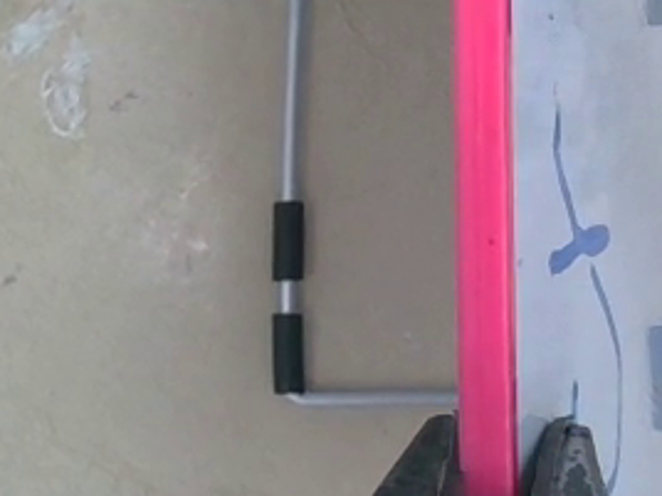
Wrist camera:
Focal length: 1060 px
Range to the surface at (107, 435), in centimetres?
35.3 cm
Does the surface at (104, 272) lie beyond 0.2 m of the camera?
yes
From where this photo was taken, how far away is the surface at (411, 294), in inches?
14.6 in
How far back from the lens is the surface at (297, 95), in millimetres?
369 mm
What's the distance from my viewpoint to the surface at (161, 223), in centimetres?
36.0 cm
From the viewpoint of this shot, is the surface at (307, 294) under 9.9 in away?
no
